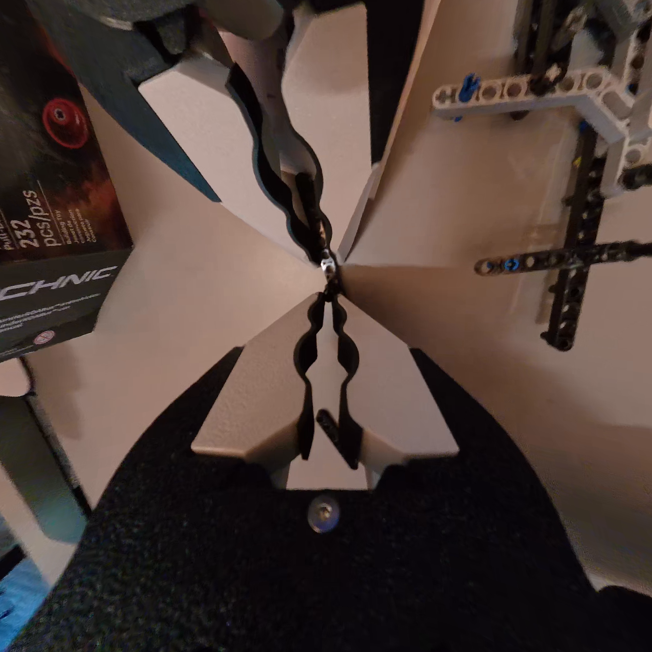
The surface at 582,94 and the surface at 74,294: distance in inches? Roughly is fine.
10 in
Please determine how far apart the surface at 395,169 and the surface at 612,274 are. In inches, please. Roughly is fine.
5 in
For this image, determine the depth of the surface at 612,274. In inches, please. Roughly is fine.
5 in
